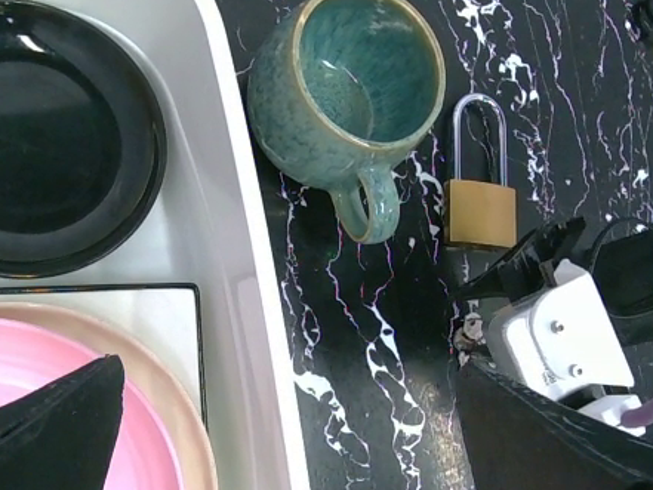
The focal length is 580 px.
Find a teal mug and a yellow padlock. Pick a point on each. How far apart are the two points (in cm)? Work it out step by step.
Teal mug: pixel (347, 73), depth ≈ 38.4 cm
Yellow padlock: pixel (479, 206), depth ≈ 40.9 cm
Offset across the image ≈ 12.8 cm
Depth offset = 40.9 − 38.4 = 2.5 cm
Total distance = √(offset across the image² + depth offset²) = √(12.8² + 2.5²) = 13.0 cm
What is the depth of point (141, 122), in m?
0.321
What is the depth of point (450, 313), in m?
0.413
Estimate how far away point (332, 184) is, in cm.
34.1
